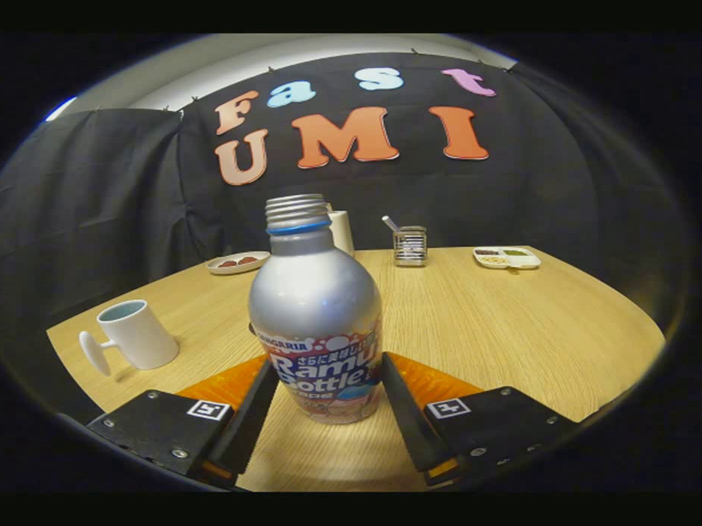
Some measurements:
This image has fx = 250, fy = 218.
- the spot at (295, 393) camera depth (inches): 5.0
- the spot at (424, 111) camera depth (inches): 29.3
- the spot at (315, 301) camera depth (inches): 4.0
